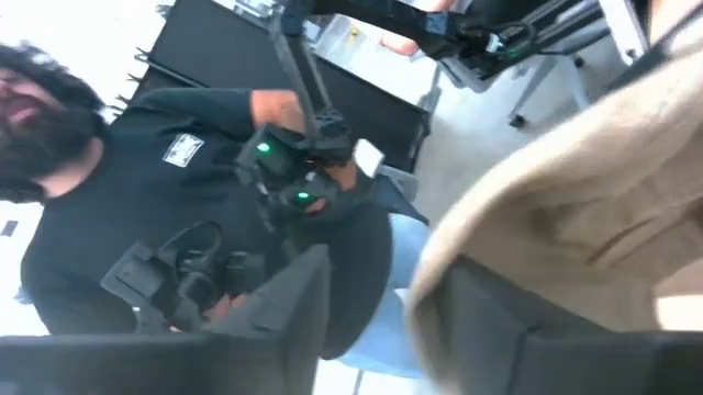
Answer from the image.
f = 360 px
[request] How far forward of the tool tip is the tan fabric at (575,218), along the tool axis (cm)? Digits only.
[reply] 2
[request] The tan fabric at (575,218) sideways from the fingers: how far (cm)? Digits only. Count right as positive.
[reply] 7
